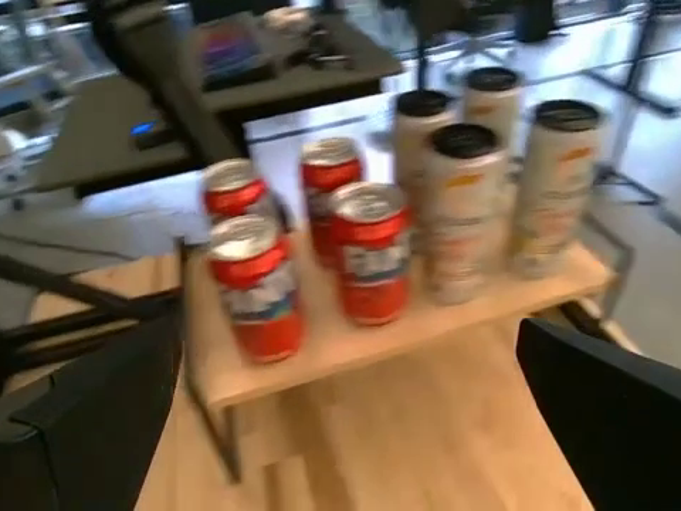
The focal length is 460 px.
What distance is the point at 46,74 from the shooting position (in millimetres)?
2329

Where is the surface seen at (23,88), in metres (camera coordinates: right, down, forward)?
(-1.696, -0.891, 2.352)

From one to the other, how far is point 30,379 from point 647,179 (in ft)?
8.473

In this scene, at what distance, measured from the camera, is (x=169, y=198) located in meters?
2.482

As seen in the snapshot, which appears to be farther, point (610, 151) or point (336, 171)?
point (610, 151)

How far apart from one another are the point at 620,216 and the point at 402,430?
1.996 m

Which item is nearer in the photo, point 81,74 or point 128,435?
point 128,435

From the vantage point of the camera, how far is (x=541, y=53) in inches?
138.86

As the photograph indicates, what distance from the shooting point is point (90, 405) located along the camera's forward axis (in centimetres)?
6.6

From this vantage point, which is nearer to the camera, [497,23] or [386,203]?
[386,203]

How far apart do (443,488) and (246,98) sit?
746 mm

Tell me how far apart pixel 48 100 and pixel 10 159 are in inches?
35.35

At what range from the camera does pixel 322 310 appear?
1.457 feet

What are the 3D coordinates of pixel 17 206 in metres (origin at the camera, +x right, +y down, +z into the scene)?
(-1.885, -0.286, 2.569)

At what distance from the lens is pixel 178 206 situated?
2.414 meters

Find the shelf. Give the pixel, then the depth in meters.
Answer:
[424, 334], 0.413 meters

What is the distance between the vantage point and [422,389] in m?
0.537

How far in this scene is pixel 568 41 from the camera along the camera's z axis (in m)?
3.641
